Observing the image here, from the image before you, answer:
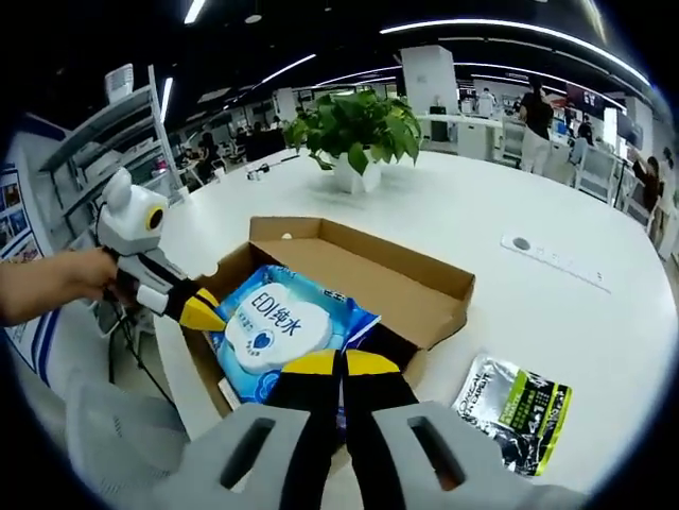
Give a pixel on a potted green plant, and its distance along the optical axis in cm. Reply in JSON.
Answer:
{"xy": [355, 122], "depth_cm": 46.6}

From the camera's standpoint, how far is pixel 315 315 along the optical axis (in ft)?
0.502

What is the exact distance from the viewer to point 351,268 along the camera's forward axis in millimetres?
321

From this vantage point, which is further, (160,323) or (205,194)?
(205,194)

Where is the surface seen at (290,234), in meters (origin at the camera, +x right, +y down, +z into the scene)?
(-0.090, -0.030, 0.390)

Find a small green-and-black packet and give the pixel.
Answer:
[518, 409]

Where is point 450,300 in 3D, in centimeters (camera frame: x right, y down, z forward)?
(14.3, 6.4, 26.3)

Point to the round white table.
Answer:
[553, 308]

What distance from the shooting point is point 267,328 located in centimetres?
15.8

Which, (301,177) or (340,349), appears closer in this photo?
(340,349)

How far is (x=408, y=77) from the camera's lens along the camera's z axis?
13.333 feet

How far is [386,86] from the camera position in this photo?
4.756 metres

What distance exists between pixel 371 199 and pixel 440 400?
0.498 meters

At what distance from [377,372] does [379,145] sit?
52.0 centimetres

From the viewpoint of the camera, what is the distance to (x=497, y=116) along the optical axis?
133.02 inches

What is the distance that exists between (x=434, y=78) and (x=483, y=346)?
19.104 feet

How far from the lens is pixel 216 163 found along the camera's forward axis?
463.6 cm

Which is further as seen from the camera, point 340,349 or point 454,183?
point 454,183

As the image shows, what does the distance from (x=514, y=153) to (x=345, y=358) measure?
3.124 metres

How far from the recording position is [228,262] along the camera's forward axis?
0.309 metres
